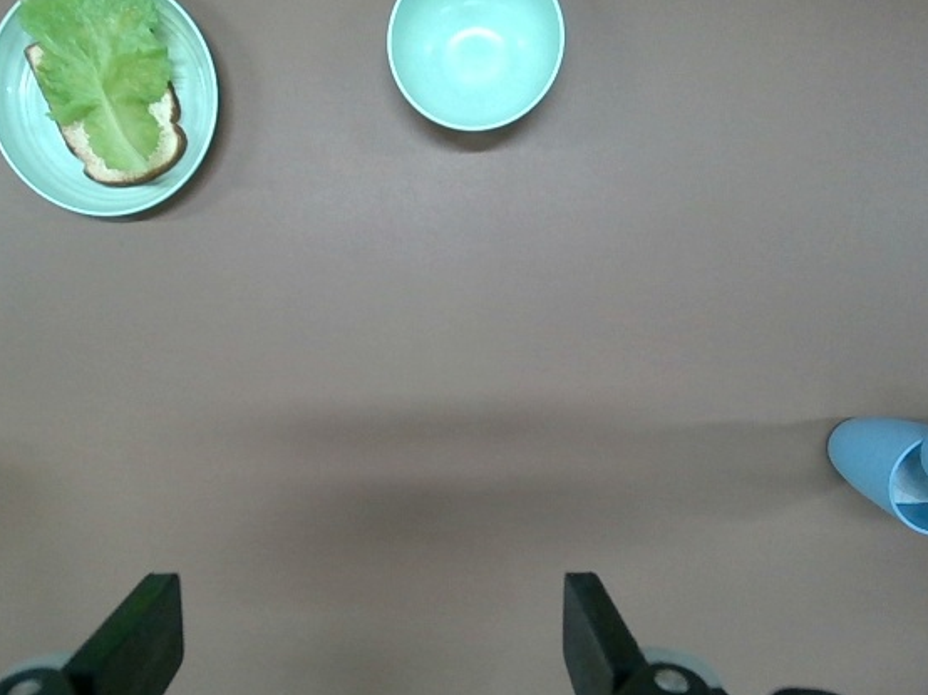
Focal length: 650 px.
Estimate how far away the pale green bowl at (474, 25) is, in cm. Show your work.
Physical size ~ 13.6 cm
Edges: (387, 39), (563, 39)
Size in pixels = 563 - 387 = 176 px
Depth = focal length * physical size / size in pixels = 650 * 13.6 / 176 = 50.2 cm
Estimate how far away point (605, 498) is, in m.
0.585
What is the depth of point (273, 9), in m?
0.547
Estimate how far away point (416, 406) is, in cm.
58.2
